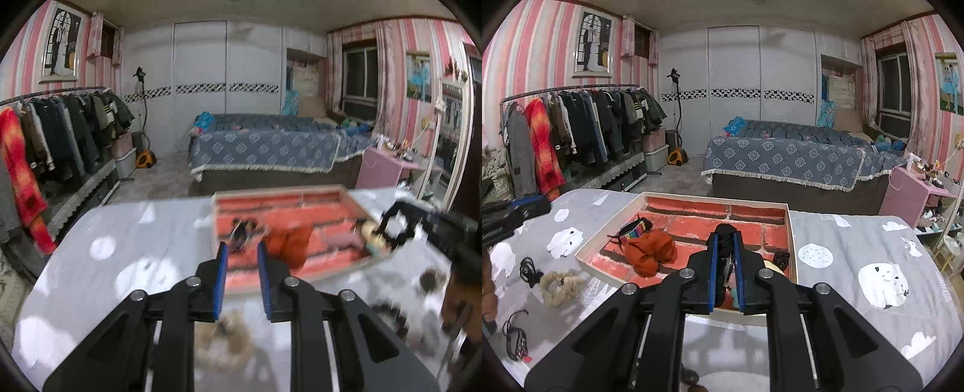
Query: Depth to point (x=741, y=35), please. Round it.
Result: 8 ft
Query: Estimate how far from the lens point (x=862, y=195) is. Round it.
Result: 4 ft
Query: From this vantage point, how far off is point (x=768, y=171)? Round it.
Result: 5 ft
Query: Where along the depth axis is point (x=788, y=183), counting from the camera? Round it.
Result: 5 ft
